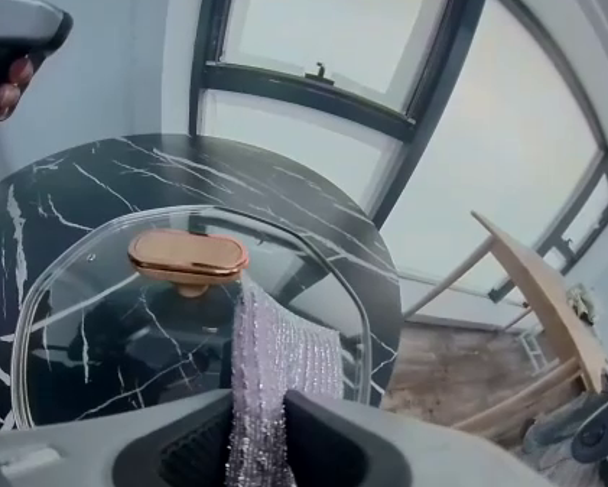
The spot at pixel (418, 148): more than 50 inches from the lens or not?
No
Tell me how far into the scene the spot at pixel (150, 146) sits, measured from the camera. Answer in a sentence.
It's roughly 17 inches from the lens.
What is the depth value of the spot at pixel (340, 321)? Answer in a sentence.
The camera is 8 inches from the spot at pixel (340, 321).
